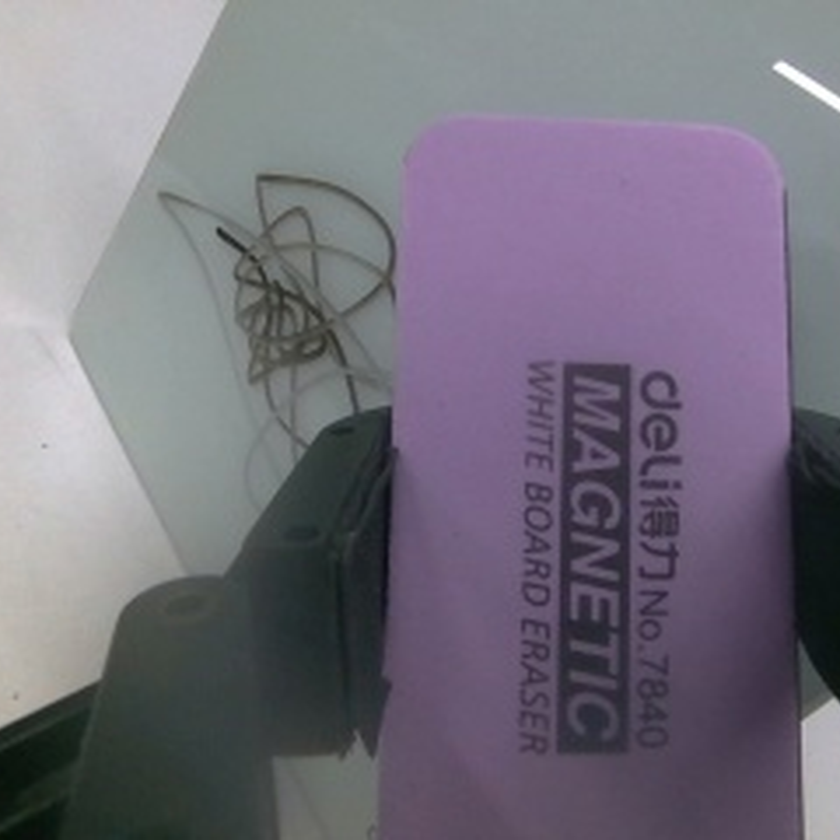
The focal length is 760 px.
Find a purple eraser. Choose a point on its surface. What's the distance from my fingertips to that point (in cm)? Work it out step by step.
Where the fingertips would meet: at (577, 463), depth ≈ 11.2 cm
Purple eraser: at (593, 659), depth ≈ 7.7 cm
Ahead = object depth - fingertip depth = 7.7 - 11.2 = -3.5 cm
Right of the fingertips ≈ -0.1 cm
Down from the fingertips ≈ 1.8 cm
Total distance = √(ahead² + right² + down²) = √((-3.5)² + (-0.1)² + 1.8²) = 3.9 cm
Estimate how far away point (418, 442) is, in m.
0.080
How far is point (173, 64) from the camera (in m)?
0.374
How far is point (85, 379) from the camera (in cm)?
23.6
